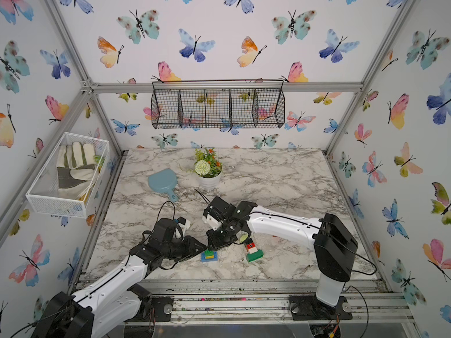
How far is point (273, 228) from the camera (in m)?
0.545
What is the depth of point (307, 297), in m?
0.775
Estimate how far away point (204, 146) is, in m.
1.258
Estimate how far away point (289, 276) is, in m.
0.827
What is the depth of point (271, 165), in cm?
118.1
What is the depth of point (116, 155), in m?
1.240
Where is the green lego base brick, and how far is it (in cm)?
(252, 256), 85.2 cm
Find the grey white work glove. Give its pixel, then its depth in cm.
(78, 171), 76.7 cm
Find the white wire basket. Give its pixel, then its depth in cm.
(78, 171), 76.7 cm
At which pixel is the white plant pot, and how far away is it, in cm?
(205, 182), 103.2 cm
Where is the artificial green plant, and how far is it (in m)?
(206, 165), 0.933 m
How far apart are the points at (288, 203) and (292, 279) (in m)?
0.332
